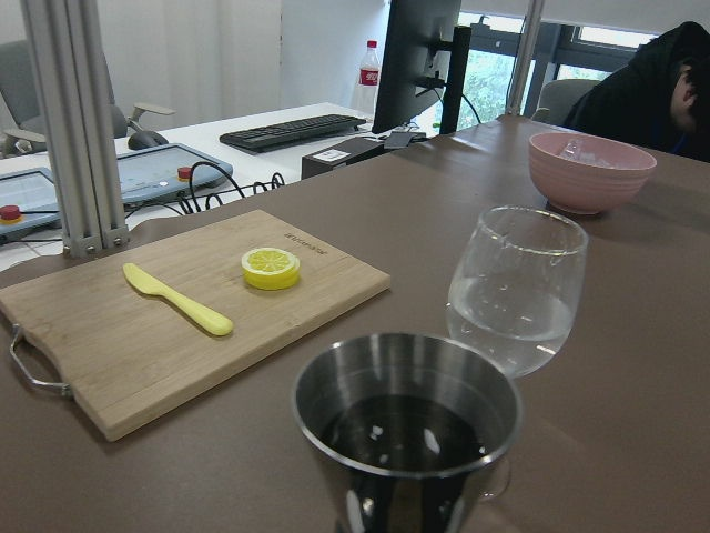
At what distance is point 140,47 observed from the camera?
249.9 centimetres

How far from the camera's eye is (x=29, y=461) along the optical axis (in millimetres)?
360

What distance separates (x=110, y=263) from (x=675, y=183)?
1038mm

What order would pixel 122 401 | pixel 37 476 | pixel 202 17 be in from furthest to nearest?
pixel 202 17, pixel 122 401, pixel 37 476

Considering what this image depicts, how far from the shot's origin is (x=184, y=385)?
1.359 feet

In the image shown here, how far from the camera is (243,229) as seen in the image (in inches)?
26.14

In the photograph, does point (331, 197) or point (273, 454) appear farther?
point (331, 197)

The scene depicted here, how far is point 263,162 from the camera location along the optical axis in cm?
123.9

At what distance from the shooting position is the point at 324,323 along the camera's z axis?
525 mm

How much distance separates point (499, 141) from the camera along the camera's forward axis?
47.47 inches

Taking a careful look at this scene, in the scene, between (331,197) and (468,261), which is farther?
(331,197)

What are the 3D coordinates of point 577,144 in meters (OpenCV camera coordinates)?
(0.396, -0.222, 0.921)

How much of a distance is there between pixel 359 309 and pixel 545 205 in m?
0.47

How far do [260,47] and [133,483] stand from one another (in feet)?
7.84

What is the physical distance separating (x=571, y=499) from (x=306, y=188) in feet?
2.00

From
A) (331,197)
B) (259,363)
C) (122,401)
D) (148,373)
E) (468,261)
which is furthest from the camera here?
(331,197)

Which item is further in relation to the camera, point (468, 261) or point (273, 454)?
point (273, 454)

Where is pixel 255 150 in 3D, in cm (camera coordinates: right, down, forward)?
(-25.5, -30.4, 131.8)

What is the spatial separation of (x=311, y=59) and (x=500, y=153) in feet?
5.61

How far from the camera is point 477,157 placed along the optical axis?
108.4 centimetres

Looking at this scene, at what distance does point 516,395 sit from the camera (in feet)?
0.67

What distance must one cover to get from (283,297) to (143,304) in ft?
0.45

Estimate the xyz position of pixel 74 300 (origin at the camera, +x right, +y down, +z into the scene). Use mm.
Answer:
(-272, 30, 499)
